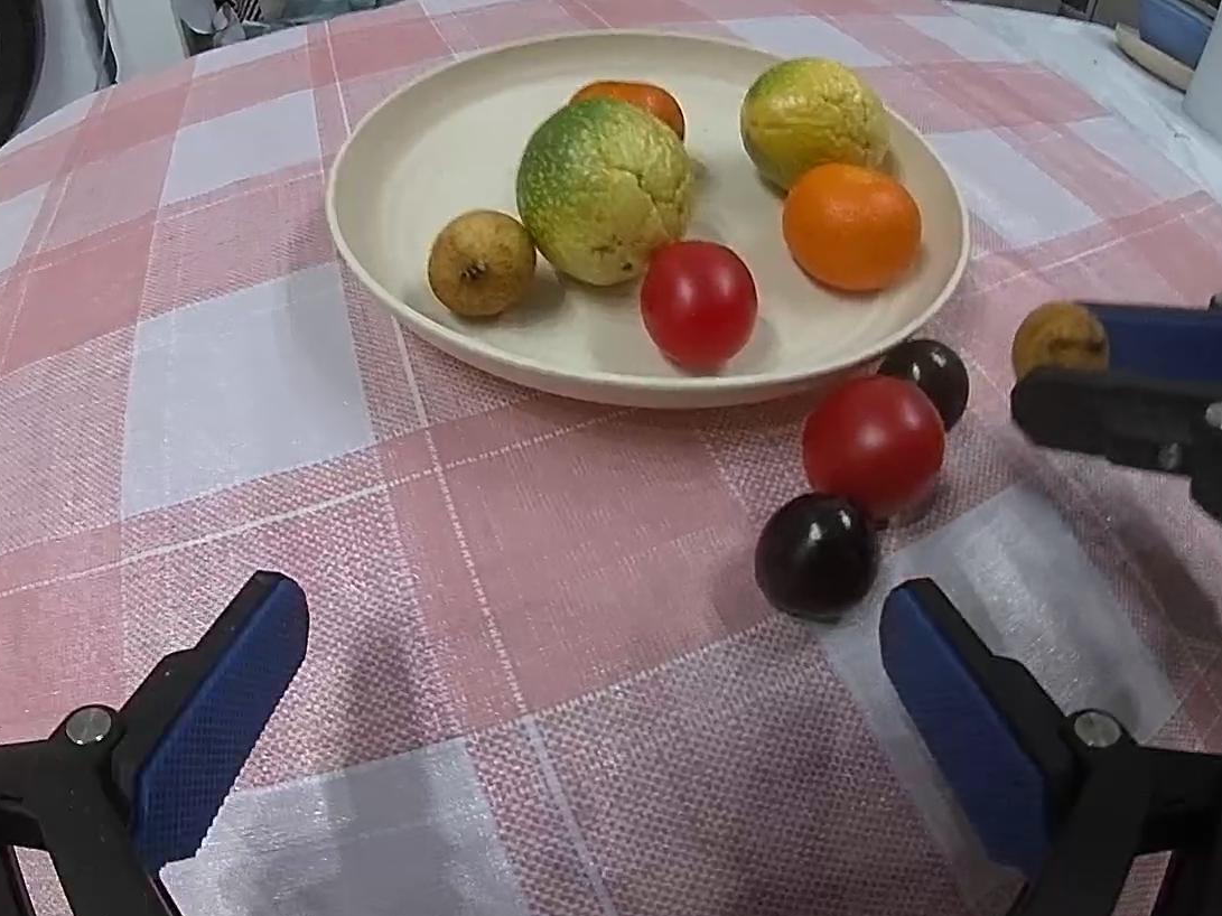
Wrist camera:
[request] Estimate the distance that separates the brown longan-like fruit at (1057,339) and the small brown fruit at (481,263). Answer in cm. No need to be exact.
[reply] 13 cm.
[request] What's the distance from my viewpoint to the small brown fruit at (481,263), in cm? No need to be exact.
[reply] 16 cm.
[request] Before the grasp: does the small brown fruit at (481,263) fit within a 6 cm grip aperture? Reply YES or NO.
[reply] YES.
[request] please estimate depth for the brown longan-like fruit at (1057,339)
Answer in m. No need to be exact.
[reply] 0.12 m.
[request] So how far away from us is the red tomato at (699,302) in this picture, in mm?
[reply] 154 mm.
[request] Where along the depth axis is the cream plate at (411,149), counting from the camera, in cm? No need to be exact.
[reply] 22 cm.
